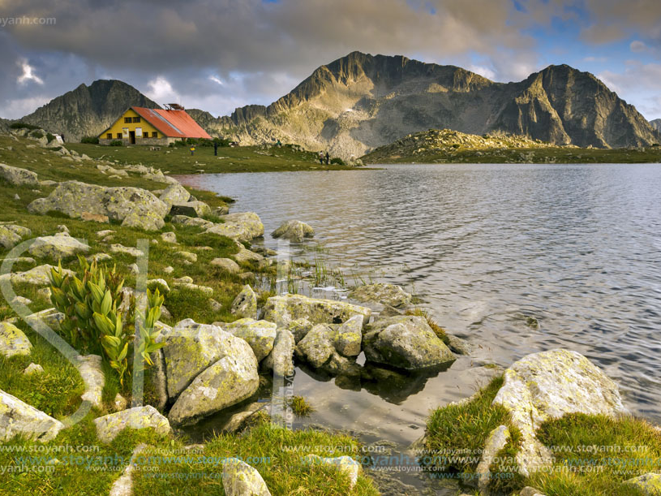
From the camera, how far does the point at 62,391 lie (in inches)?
279

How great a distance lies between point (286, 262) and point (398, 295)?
24.8 ft

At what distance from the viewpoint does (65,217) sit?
2195cm

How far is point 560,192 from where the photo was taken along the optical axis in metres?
59.4

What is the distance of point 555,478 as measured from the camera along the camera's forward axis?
237 inches

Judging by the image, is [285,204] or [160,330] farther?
[285,204]

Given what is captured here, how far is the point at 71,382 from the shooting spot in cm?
728

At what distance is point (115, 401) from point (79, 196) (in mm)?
19901

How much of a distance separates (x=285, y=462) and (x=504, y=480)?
3.63 meters

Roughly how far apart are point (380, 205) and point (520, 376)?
3746 cm

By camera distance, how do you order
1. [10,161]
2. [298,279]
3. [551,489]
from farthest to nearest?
[10,161], [298,279], [551,489]

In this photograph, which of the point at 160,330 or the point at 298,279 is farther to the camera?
the point at 298,279

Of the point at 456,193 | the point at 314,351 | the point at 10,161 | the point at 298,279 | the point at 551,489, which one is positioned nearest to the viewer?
the point at 551,489

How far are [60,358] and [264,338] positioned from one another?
4.69 metres

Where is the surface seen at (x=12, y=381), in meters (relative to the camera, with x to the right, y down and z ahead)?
(-5.65, 2.36, 6.90)

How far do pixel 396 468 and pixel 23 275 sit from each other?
11.5m

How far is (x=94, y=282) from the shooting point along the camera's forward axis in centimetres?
793

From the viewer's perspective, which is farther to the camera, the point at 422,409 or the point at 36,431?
the point at 422,409

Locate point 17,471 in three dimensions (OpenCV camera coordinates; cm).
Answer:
(-437, 311, 542)

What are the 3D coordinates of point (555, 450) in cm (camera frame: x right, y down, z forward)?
(394, 355, 712)

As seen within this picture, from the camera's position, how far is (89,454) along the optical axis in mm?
6088

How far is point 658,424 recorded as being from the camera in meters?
8.81

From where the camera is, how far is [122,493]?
18.4 ft
